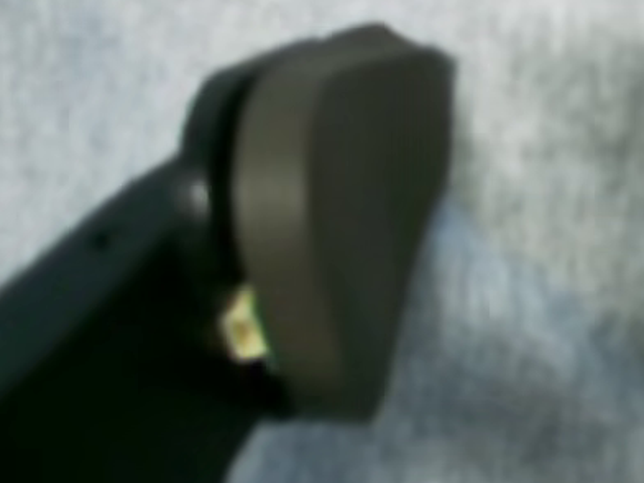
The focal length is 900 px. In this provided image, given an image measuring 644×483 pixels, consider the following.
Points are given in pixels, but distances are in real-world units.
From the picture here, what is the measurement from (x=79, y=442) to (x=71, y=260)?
1.6 cm

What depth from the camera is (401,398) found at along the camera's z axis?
0.428 feet

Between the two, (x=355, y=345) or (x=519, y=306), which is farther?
(x=519, y=306)

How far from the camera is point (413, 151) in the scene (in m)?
0.105

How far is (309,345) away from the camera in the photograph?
8.9 centimetres

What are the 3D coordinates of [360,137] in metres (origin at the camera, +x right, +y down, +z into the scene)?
(0.004, -0.011, 0.094)

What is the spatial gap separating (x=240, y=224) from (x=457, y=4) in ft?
0.211

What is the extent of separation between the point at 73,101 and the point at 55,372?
0.330 feet

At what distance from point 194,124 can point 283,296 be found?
0.059 ft

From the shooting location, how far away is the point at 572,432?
11.9 cm

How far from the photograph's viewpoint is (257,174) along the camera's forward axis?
0.276ft

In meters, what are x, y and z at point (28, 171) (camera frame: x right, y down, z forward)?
(-0.046, -0.012, 0.170)

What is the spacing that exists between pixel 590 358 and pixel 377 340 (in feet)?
0.127

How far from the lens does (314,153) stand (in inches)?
3.36

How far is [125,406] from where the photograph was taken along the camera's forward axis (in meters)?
0.082

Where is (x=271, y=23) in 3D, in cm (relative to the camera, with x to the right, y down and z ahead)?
(-0.7, -3.5, 15.1)

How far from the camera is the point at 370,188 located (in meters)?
0.095

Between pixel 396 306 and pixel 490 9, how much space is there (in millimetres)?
53

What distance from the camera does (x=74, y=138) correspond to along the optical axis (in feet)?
0.548
